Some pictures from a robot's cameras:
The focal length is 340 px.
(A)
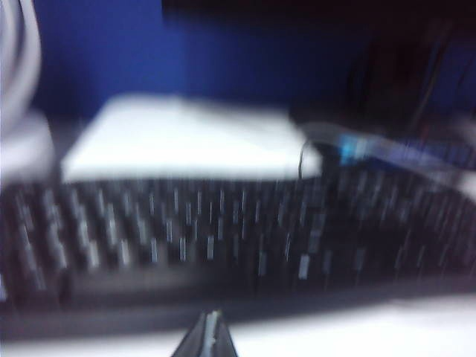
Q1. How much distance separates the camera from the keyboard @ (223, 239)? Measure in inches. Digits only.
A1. 9.7

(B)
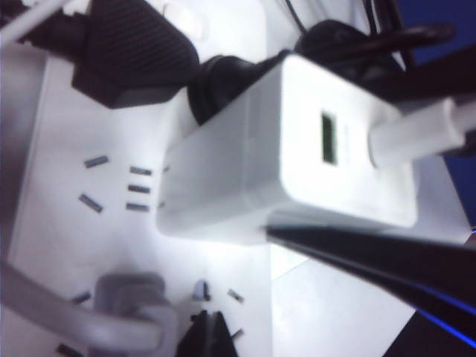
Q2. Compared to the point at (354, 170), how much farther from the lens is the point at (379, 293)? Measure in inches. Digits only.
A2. 9.6

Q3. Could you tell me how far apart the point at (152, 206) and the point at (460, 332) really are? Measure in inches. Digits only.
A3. 3.4

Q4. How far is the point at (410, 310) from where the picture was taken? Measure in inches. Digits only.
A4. 13.1

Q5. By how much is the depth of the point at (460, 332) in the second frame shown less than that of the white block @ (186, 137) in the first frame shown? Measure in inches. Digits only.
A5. 14.4

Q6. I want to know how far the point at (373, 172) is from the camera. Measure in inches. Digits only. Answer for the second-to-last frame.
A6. 13.4

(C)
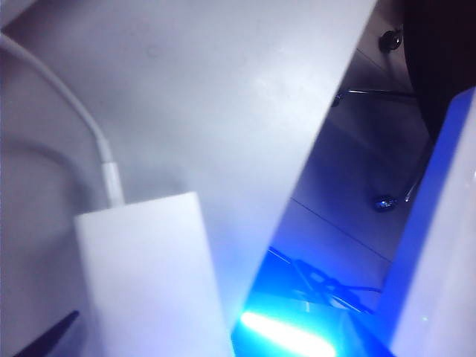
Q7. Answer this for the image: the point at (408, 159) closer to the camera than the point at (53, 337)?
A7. Nope

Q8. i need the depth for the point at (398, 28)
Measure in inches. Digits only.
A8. 48.4

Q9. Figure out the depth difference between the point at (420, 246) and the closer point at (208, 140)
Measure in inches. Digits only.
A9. 1.9

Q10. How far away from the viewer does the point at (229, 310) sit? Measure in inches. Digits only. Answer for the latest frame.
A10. 6.1

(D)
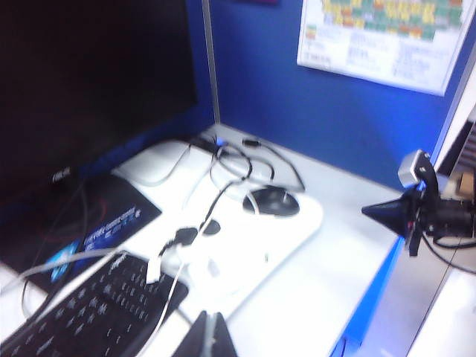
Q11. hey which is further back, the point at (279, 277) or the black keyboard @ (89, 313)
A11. point at (279, 277)

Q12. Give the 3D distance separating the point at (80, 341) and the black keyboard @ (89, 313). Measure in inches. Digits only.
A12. 1.6

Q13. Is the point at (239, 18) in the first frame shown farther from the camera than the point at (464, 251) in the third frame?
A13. Yep

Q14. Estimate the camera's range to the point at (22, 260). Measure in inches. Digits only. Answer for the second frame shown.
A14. 3.4

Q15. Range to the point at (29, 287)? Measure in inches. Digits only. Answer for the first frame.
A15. 7.8

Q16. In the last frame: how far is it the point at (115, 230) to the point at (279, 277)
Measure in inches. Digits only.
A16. 12.2

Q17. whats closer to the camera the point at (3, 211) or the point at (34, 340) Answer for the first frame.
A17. point at (34, 340)

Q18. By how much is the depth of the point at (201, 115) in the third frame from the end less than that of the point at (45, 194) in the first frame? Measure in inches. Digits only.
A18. 5.7

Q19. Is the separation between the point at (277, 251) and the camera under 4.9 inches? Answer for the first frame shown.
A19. Nope

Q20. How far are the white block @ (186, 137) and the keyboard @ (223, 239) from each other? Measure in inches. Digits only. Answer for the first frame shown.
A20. 8.5

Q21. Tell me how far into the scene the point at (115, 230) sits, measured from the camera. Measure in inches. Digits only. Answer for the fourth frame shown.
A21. 24.4

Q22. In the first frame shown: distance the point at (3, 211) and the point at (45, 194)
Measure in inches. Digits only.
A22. 1.2

